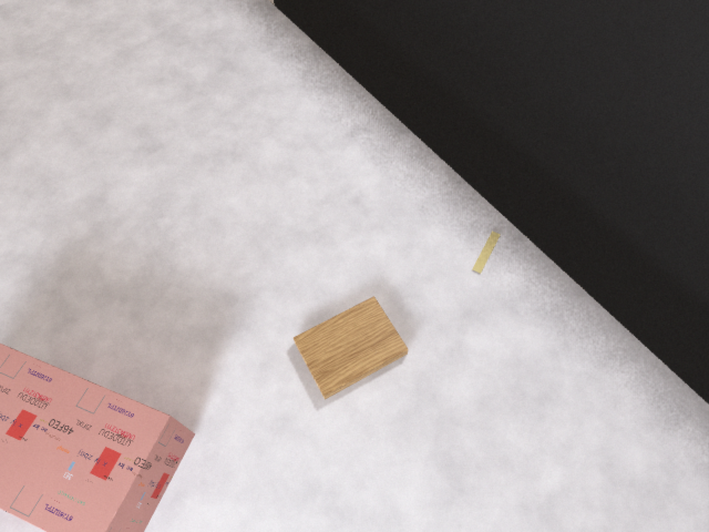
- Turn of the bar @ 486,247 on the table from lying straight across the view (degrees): 60 deg
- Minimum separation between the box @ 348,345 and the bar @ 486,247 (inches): 6.0 in
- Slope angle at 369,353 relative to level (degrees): 0 deg
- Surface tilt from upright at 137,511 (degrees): 0 deg
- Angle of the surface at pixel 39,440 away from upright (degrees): 90 deg
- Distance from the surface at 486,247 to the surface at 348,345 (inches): 10.3 in
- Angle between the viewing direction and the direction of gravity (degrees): 30 deg
